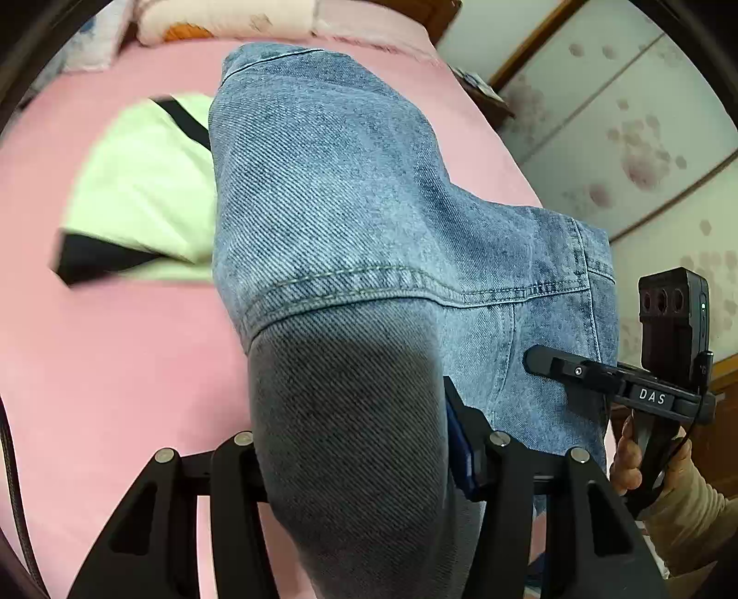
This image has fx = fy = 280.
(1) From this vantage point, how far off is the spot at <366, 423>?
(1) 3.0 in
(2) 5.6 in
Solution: 1
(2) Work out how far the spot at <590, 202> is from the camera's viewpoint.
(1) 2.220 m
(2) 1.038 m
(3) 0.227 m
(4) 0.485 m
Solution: 2
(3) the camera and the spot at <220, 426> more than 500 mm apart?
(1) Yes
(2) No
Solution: 2
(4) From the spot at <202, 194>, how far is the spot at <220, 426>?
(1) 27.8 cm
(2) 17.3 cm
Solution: 1
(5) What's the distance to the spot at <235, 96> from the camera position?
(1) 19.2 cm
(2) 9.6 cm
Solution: 2
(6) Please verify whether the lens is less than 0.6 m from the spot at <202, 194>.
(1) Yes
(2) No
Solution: 1
